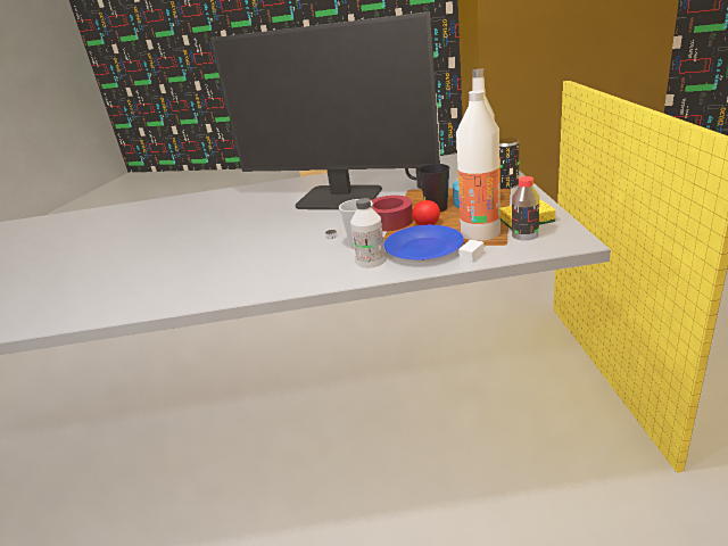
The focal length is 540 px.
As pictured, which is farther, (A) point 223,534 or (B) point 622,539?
(A) point 223,534

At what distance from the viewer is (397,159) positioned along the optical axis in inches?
56.46

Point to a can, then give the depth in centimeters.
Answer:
(509, 163), 141.4 centimeters

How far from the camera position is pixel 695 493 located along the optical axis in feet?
4.42

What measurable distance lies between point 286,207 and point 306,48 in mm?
427

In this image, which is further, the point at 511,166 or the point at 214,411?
the point at 214,411

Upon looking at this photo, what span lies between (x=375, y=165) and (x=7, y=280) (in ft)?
3.19

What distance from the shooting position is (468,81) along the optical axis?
2.41 m

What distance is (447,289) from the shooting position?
2358 mm

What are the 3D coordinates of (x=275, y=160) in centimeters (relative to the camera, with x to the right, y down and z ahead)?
(-25.3, -32.2, 155.5)

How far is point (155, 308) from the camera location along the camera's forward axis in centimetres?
111.3

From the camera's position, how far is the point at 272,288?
1.13m

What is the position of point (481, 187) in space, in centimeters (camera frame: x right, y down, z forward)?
(24.8, -18.1, 113.9)

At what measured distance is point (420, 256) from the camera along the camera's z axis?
1159mm

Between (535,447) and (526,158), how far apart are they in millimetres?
1342

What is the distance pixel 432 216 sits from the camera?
4.155 feet

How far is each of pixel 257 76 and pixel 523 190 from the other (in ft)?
2.55

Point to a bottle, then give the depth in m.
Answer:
[526,211], 1.139 m

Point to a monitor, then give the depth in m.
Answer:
(332, 100), 1.412 m

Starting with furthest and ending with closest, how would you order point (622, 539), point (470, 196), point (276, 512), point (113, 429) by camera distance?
point (113, 429)
point (276, 512)
point (622, 539)
point (470, 196)
